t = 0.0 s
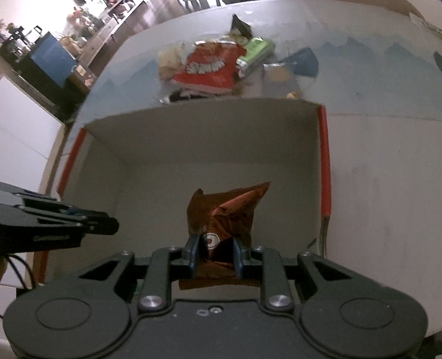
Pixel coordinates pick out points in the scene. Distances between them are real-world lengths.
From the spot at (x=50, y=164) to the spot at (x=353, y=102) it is 2.287 m.
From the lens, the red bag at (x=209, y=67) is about 0.310 m away.
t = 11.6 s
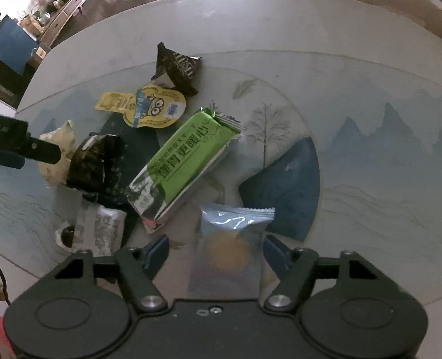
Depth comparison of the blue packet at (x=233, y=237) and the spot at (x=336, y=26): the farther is the spot at (x=336, y=26).
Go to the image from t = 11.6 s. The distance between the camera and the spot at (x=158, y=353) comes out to 0.036 m.
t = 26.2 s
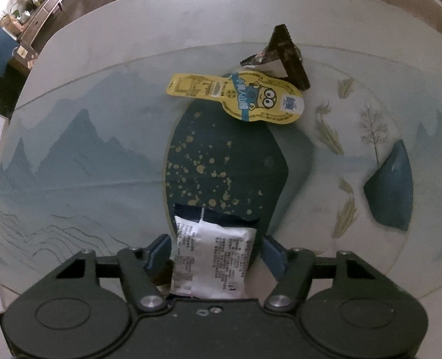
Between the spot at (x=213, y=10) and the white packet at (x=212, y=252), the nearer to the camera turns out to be the white packet at (x=212, y=252).
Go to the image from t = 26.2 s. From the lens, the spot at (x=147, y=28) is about 0.220 m away.
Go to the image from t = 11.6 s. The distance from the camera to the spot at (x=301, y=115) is 0.194 m.
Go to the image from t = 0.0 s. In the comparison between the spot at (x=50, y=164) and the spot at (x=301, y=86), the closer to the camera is the spot at (x=301, y=86).
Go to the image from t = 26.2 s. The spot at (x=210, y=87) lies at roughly 0.181 m from the camera.
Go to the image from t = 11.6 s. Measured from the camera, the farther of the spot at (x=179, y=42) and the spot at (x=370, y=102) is the spot at (x=179, y=42).
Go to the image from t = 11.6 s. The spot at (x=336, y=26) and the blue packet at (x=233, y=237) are 0.310 m apart.
